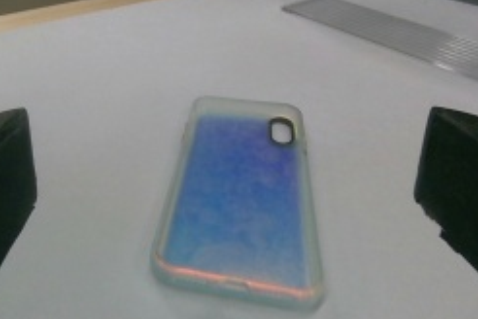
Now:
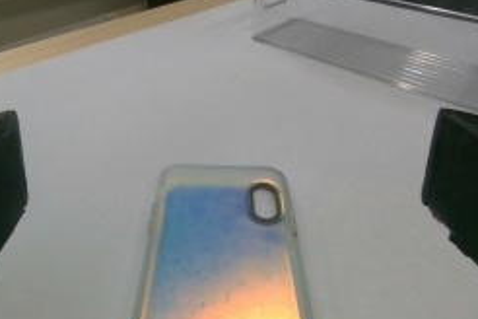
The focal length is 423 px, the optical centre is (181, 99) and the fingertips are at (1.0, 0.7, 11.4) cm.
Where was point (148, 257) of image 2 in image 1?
[180, 161]
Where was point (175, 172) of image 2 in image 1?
[205, 102]
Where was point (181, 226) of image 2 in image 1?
[208, 142]
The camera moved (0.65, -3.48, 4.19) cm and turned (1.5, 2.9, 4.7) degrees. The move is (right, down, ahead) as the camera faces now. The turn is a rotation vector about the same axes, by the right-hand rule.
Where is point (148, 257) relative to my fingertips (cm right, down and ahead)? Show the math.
Same point in image 1: (180, 161)
Lens distortion: small
With the camera's turn undone = (180, 161) rotated by (-1.5, -2.9, -4.7) degrees = (164, 173)
Parallax in y = 173 - 257 = -84 px
Pixels from centre = 173 - 99 = 74 px
Depth = (focal length × move down - pixels from centre × move ahead) / parallax = (423 × (-3.48) - 74 × 4.19) / (-84) = (-1472.04 - 310.06) / (-84) = -1782.1 / (-84) = 21.2 cm
Right of the camera = (x - centre x) × depth / focal length = (148 - 181) × 21.2 / 423 = -1.7 cm
Down from the camera = (y - centre y) × depth / focal length = (257 - 99) × 21.2 / 423 = 7.9 cm
From the fingertips = (right, down, depth) - fingertips = (-1.7, 7.9, 21.2) - (1.0, 0.7, 11.4) = (-2.7, 7.2, 9.8) cm
Would closing now pinch that exact spot? no
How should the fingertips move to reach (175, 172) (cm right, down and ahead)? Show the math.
Same point in image 1: (205, 102)
Lens distortion: small
With the camera's turn undone = (205, 102) rotated by (-1.5, -2.9, -4.7) degrees = (184, 112)
Parallax in y = 112 - 172 = -60 px
Pixels from centre = 112 - 99 = 13 px
Depth = (focal length × move down - pixels from centre × move ahead) / parallax = (423 × (-3.48) - 13 × 4.19) / (-60) = (-1472.04 - 54.47) / (-60) = -1526.51 / (-60) = 25.4 cm
Right of the camera = (x - centre x) × depth / focal length = (175 - 181) × 25.4 / 423 = -0.4 cm
Down from the camera = (y - centre y) × depth / focal length = (172 - 99) × 25.4 / 423 = 4.4 cm
From the fingertips = (right, down, depth) - fingertips = (-0.4, 4.4, 25.4) - (1.0, 0.7, 11.4) = (-1.4, 3.7, 14.0) cm
Would closing now pinch that exact spot? no
